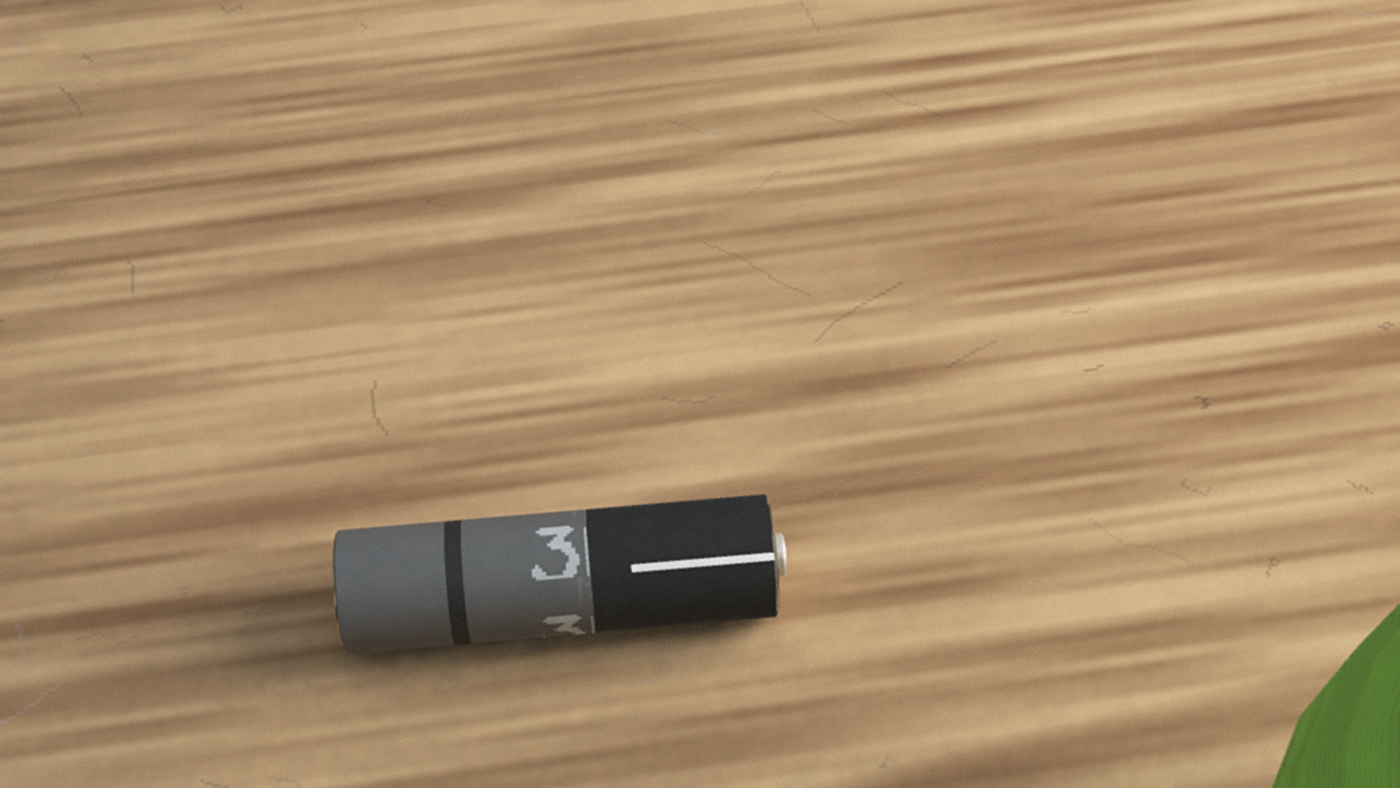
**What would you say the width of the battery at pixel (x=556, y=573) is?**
Somewhere near 1.4 cm.

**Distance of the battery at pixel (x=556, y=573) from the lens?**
It's roughly 27.3 cm from the lens.

